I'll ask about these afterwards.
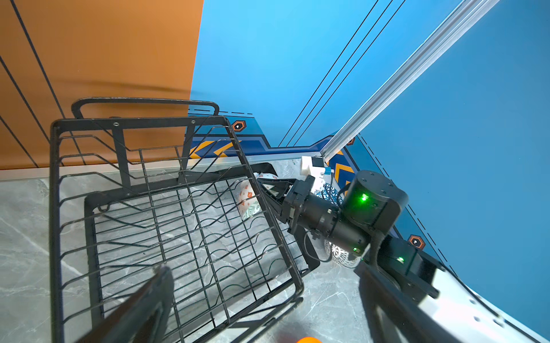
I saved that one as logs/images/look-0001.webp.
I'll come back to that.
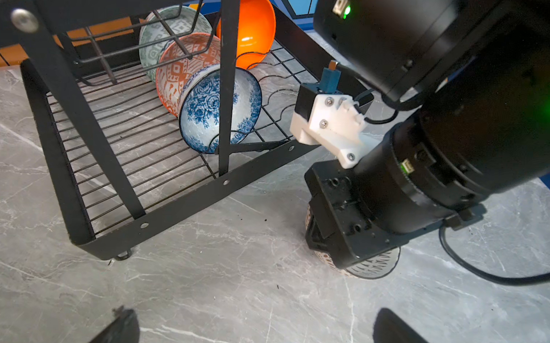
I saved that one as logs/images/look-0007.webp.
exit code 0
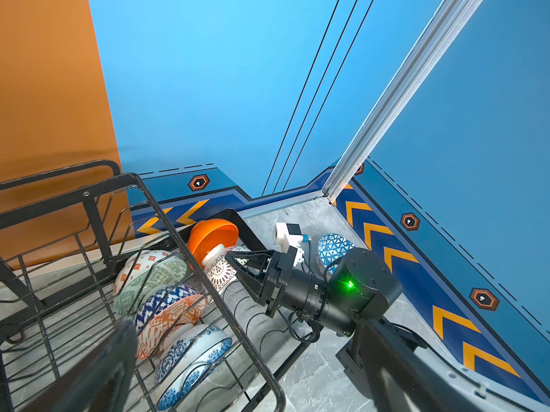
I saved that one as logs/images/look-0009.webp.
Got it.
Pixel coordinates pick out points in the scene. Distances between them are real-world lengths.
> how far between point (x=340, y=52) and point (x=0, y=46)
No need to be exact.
approximately 0.46 m
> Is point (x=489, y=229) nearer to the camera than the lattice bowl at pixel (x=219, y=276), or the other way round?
the lattice bowl at pixel (x=219, y=276)
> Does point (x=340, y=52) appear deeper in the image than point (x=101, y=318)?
yes
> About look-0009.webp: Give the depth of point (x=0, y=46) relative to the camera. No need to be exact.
approximately 0.19 m
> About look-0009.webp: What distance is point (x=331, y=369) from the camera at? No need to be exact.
approximately 0.44 m
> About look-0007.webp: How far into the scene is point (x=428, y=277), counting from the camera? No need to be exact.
approximately 0.32 m
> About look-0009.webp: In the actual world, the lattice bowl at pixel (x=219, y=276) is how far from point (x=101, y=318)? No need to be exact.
approximately 0.21 m
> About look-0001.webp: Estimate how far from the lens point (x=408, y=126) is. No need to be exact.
approximately 0.61 m
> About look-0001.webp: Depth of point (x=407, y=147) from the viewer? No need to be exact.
approximately 0.61 m
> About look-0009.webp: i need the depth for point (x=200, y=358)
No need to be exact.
approximately 0.28 m
